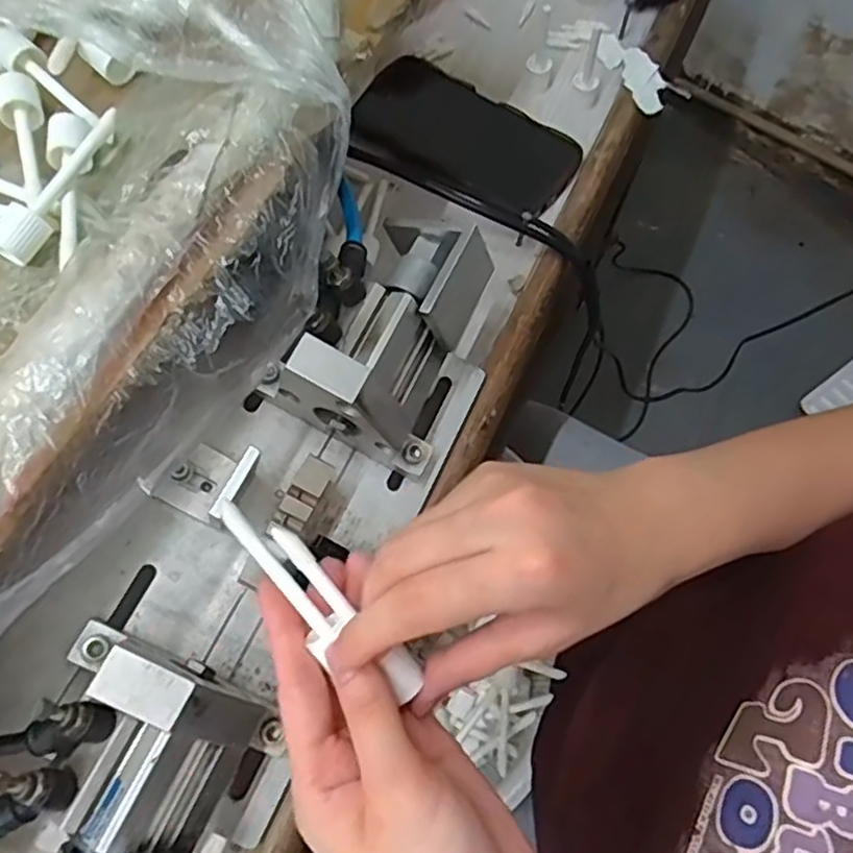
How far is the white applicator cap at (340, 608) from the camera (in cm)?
26.2
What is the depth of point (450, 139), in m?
0.503
